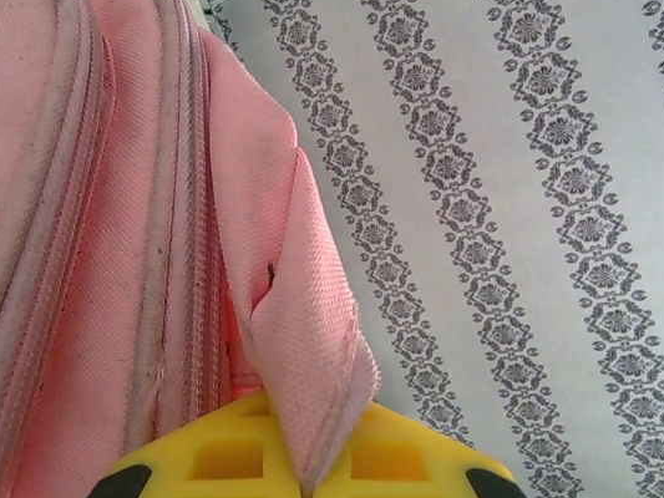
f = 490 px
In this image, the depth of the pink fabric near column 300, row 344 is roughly 72 millimeters.
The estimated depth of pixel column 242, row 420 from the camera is 77 millimeters.
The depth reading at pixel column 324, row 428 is 68 millimeters.
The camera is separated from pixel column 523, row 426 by 715 millimeters.
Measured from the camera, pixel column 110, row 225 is 94 millimeters away.
